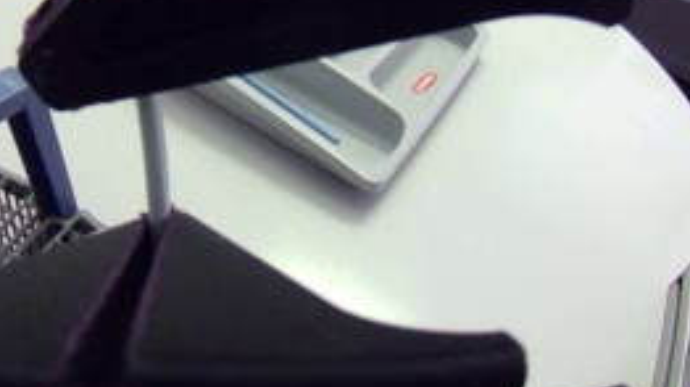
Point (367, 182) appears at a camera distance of 44.4 cm.
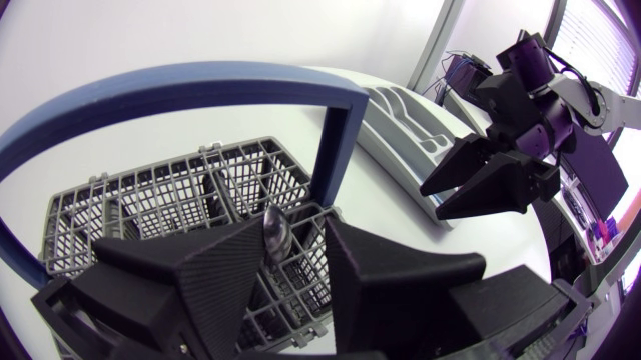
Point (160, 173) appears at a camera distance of 14.7 cm.
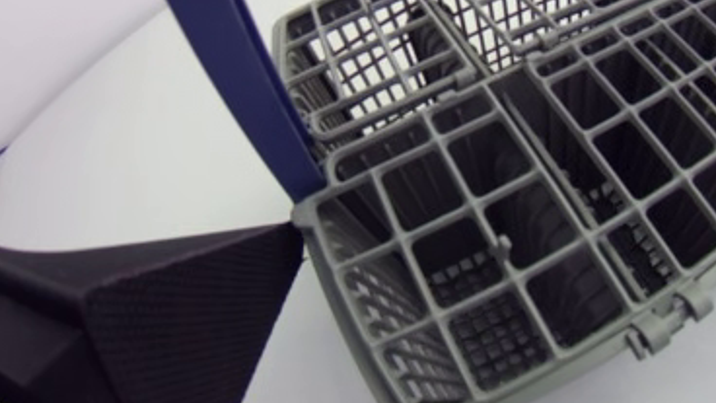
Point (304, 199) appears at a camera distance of 11.1 cm.
